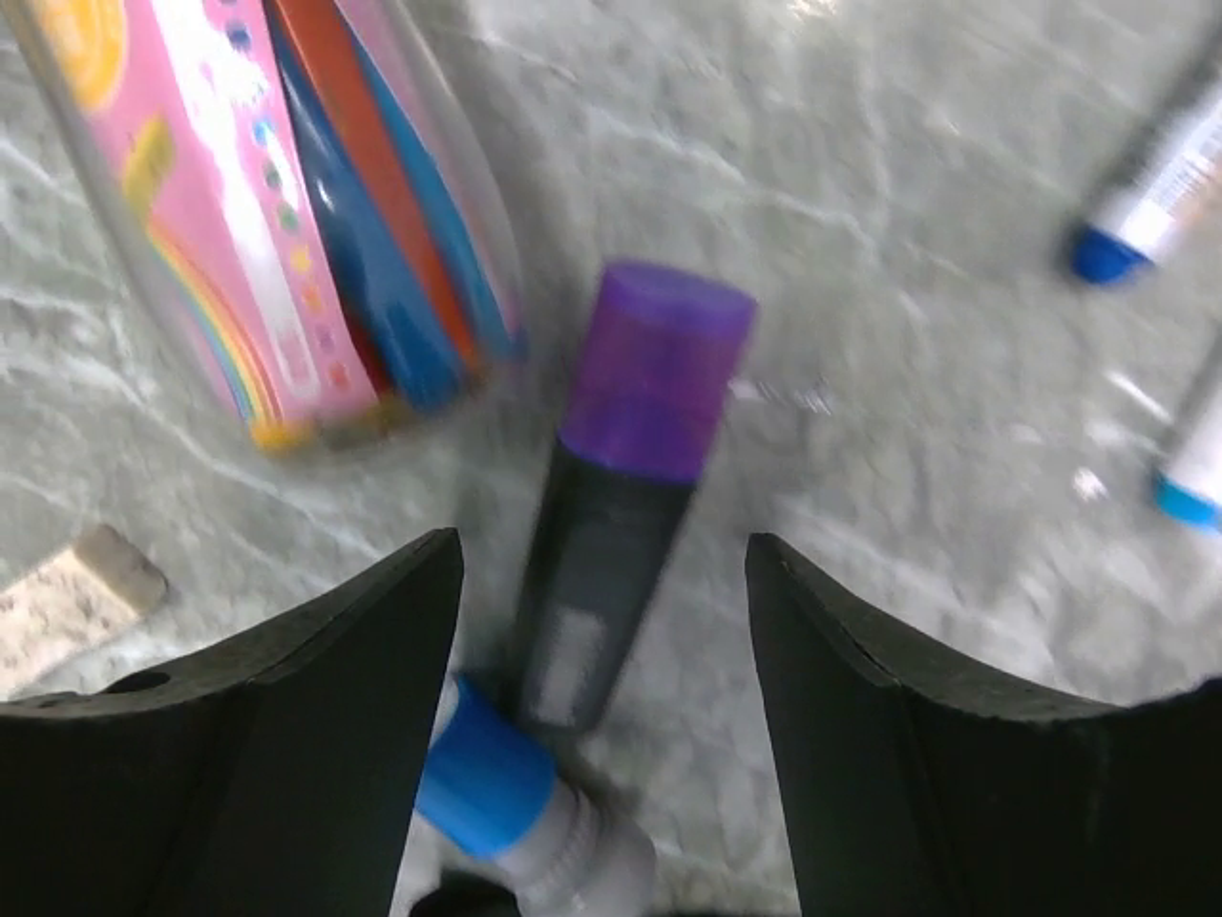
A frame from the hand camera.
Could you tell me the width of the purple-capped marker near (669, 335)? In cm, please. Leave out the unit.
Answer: 2.5
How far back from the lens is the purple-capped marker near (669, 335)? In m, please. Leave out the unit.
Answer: 0.118
